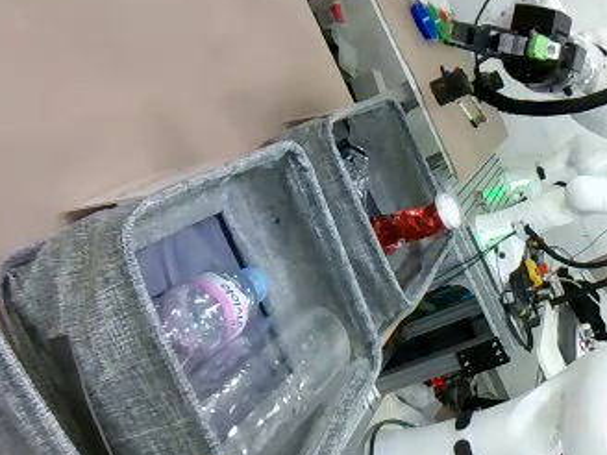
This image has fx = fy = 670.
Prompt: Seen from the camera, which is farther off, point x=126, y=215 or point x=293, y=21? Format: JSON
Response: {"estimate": "point x=293, y=21"}

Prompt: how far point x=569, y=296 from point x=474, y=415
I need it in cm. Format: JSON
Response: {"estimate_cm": 180}

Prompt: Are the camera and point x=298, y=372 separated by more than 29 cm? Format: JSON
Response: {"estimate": true}

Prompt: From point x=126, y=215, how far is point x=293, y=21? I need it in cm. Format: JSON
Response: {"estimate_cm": 66}

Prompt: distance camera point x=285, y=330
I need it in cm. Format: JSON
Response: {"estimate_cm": 60}

